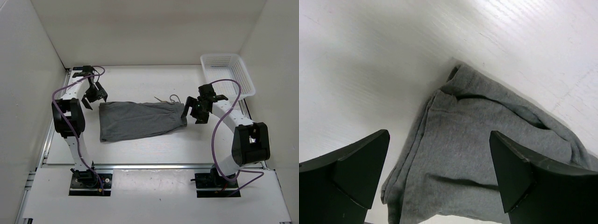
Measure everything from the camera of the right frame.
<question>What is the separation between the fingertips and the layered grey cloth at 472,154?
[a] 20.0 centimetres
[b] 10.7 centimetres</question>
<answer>b</answer>
